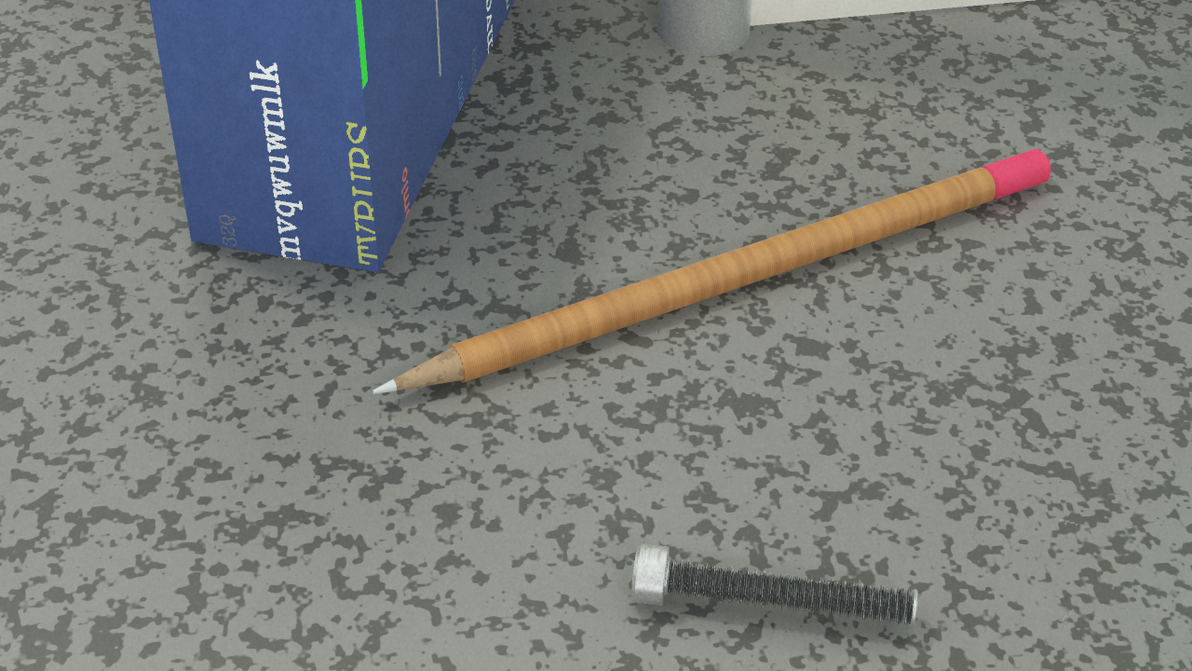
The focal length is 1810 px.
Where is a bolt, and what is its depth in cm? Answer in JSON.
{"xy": [755, 587], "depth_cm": 28.1}
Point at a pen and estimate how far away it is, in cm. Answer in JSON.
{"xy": [723, 273], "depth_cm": 33.7}
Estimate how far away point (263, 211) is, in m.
0.340
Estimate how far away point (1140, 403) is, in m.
0.322
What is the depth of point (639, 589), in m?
0.281
